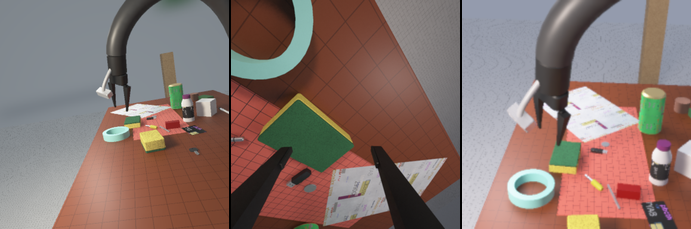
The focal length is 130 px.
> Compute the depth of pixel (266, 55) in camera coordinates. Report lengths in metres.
0.132 m
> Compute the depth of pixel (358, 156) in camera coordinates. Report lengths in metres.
0.241 m
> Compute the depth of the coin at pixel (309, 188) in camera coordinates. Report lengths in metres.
0.245 m
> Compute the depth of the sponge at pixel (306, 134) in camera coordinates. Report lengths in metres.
0.158 m
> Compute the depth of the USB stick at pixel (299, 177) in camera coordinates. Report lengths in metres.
0.214 m
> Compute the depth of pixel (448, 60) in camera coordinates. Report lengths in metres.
1.222 m
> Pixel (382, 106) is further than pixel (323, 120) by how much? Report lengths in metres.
0.044 m
